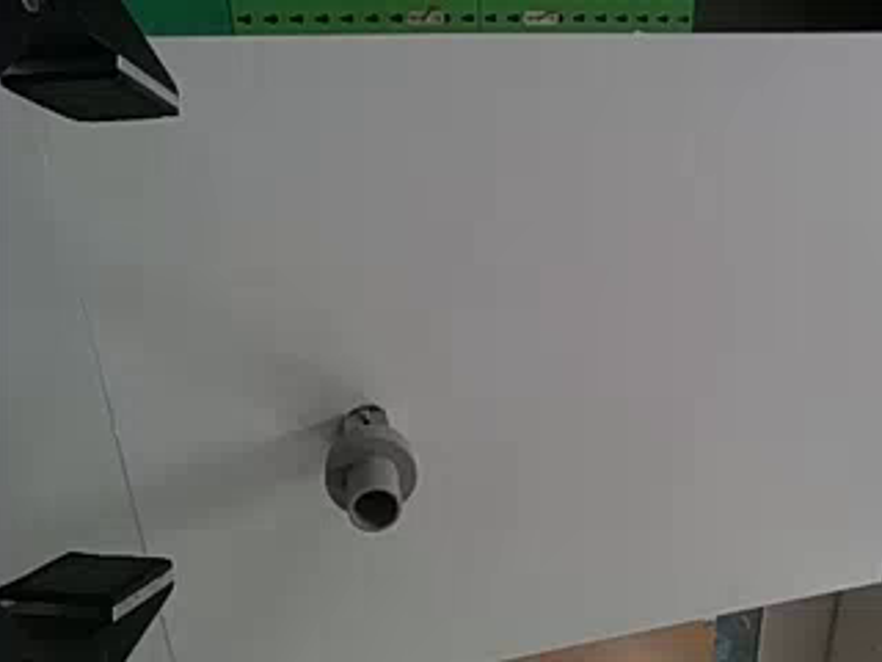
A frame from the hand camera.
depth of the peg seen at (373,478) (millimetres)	410
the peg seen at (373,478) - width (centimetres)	6.4
